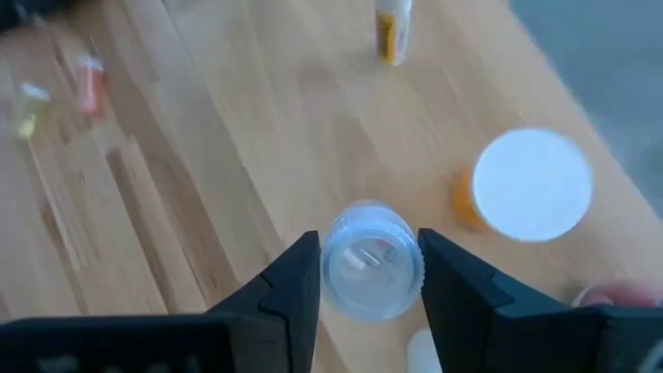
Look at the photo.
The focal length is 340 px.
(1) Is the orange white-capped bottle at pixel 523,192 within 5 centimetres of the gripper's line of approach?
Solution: No.
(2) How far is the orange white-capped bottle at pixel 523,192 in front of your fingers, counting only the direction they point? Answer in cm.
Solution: About 2.9 centimetres.
